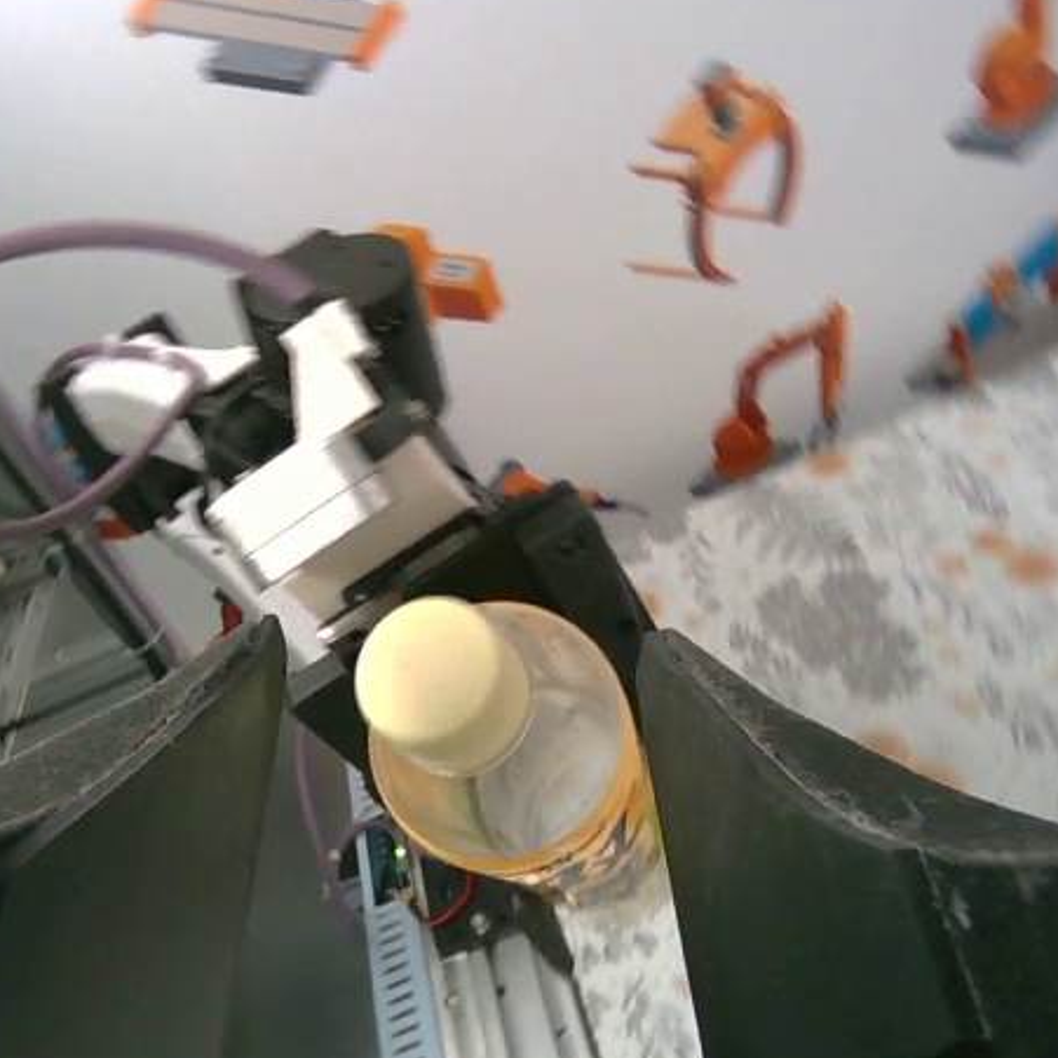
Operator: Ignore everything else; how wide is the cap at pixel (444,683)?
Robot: 3.4 cm.
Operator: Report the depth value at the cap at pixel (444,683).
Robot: 16.8 cm.
